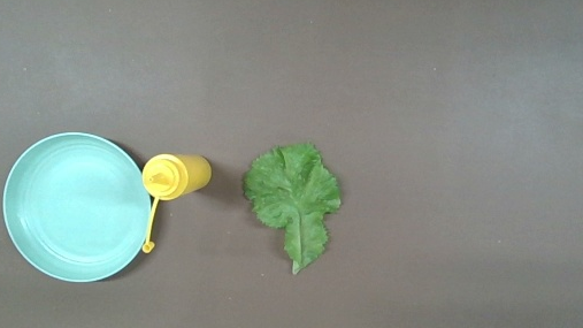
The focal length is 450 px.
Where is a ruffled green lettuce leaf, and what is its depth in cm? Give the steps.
Pixel: (291, 198)
Edges: (266, 152), (327, 244)
Size in pixels = √((327 − 266)² + (244 − 152)²) = 110 px
True size ≈ 14.6 cm
Depth = focal length × true size ÷ size in pixels = 450 × 14.6 ÷ 110 = 59.7 cm
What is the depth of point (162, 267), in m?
0.609
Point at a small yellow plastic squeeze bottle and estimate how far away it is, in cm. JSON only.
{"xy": [176, 177], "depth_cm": 44.5}
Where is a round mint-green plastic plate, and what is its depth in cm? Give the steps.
Pixel: (76, 206)
Edges: (3, 191), (147, 223)
Size in pixels = √((147 − 3)² + (223 − 191)²) = 148 px
True size ≈ 19.4 cm
Depth = focal length × true size ÷ size in pixels = 450 × 19.4 ÷ 148 = 59.0 cm
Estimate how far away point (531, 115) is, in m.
0.575
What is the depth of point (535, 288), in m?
0.593
